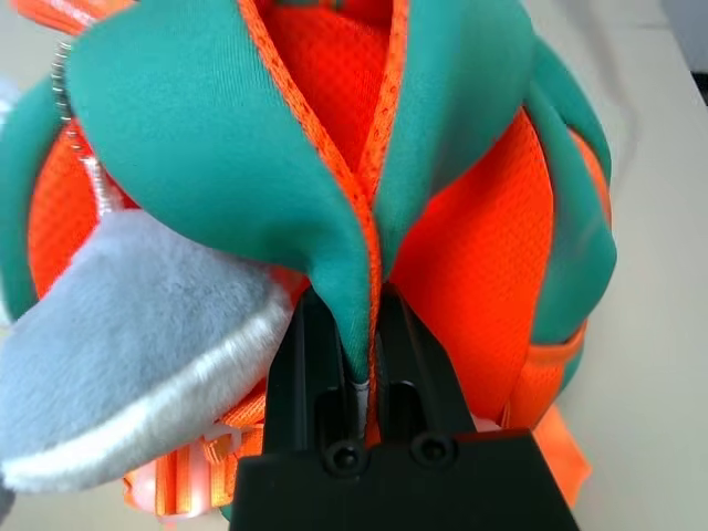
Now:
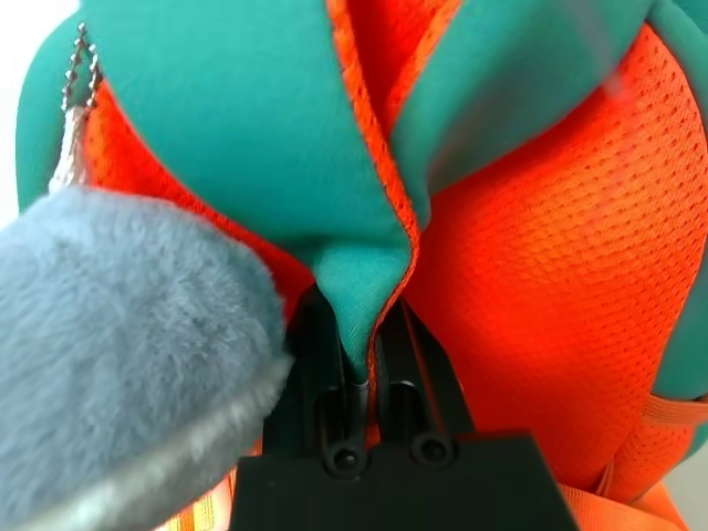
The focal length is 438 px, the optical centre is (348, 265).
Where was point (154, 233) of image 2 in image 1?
moved
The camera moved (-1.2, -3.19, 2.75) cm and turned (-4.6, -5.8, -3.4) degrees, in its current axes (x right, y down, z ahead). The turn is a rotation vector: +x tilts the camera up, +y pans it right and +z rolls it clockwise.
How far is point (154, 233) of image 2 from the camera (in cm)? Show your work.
In image 1: it moved, so can't triangulate
Depth: about 8.9 cm
